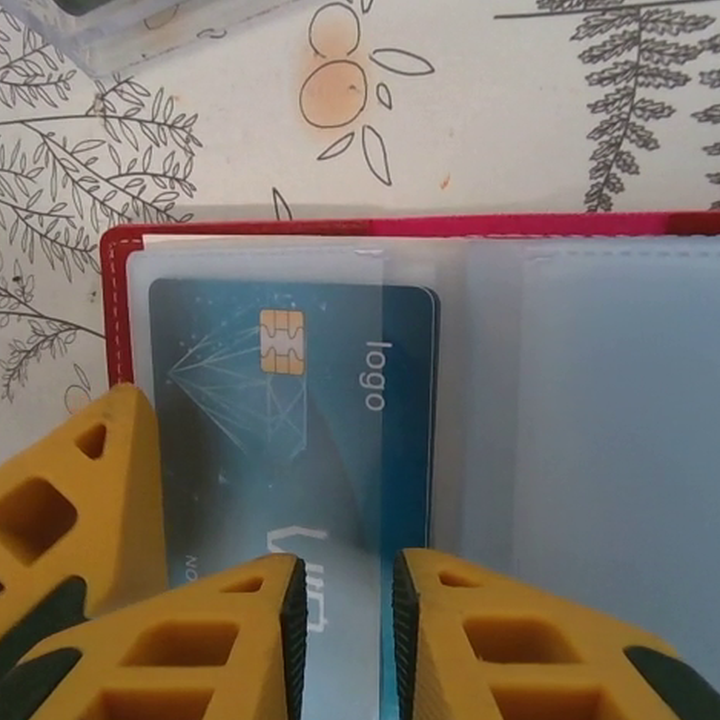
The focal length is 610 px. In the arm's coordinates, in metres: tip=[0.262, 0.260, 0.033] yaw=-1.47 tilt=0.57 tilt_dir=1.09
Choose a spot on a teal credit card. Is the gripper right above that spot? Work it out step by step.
Teal credit card: pixel (295, 386)
Where the gripper would land: (381, 551)
Gap right in the image ≈ -0.016 m
Gap up in the image ≈ 0.028 m
Image right, in the arm's axes = (cos(yaw), sin(yaw)) = (cos(-1.47), sin(-1.47)) = (0.101, -0.995)
Image up, in the arm's axes = (-sin(yaw), cos(yaw)) = (0.995, 0.101)
Move = gap right * image right + gap up * image up = -0.016 * (0.101, -0.995) + 0.028 * (0.995, 0.101) = (0.026, 0.019) m
Target = tip + move = (0.262, 0.260) + (0.026, 0.019) = (0.288, 0.279) m
Length of the move = sqrt(0.026^2 + 0.019^2) = 0.032 m
Lined up (within 0.02 m)? 0.032 >= 0.02, so no
